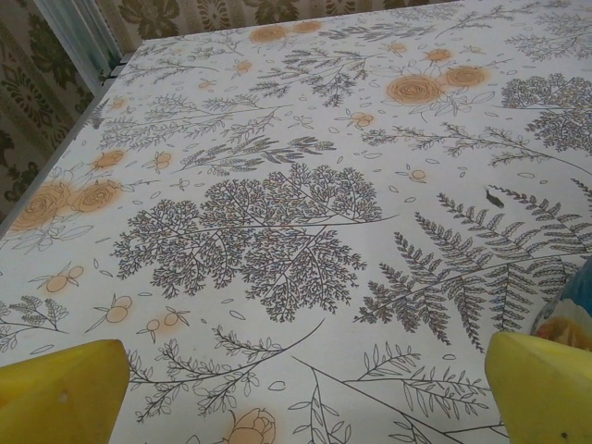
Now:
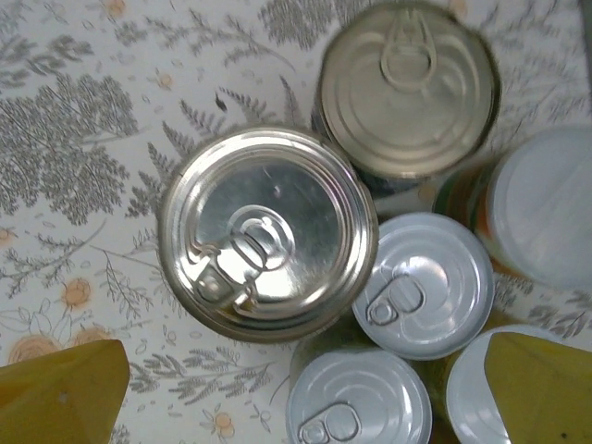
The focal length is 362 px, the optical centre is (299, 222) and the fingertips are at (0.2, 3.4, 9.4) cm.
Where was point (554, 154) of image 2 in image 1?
out of view
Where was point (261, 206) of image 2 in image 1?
out of view
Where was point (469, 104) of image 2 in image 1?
out of view
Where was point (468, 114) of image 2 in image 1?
out of view
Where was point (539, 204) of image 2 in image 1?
out of view
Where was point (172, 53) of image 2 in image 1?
[425, 153]
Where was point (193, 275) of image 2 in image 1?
out of view
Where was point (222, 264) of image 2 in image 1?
out of view
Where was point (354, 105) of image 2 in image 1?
out of view
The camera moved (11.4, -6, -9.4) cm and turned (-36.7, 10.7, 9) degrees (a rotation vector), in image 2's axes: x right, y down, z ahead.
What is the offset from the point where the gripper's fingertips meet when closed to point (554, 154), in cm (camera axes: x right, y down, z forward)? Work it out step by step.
In image 1: out of view, so can't triangulate
Estimated depth ≈ 16.2 cm
Right of the camera ≈ 11.6 cm
Down from the camera ≈ -3.1 cm
Offset = (right, down, depth) - fingertips = (11.6, -3.1, 16.2) - (0.2, 3.4, 9.4) = (11.4, -6.5, 6.8) cm
Is that point where the fingertips would close? no
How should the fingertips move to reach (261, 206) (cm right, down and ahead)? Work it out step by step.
In image 1: out of view, so can't triangulate
Estimated depth ≈ 14.0 cm
Right of the camera = (x - centre x) * depth / focal length = (261 - 299) * 14.0 / 362 = -1.5 cm
Down from the camera = (y - centre y) * depth / focal length = (206 - 222) * 14.0 / 362 = -0.6 cm
Offset = (right, down, depth) - fingertips = (-1.5, -0.6, 14.0) - (0.2, 3.4, 9.4) = (-1.7, -4.0, 4.6) cm
Is that point where the fingertips would close? no
